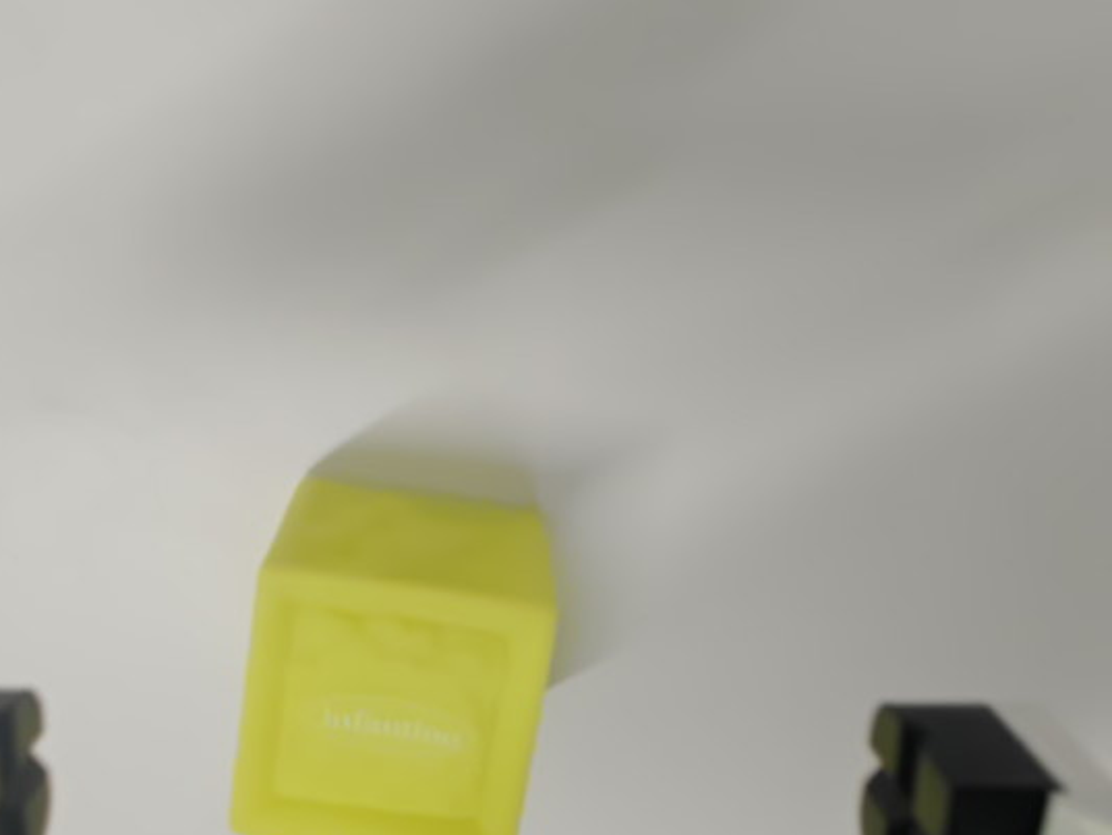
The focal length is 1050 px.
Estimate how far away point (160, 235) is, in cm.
22.2
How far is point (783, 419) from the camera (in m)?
0.230
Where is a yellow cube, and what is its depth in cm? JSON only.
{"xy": [404, 603], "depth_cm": 18.7}
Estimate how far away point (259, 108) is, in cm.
21.5
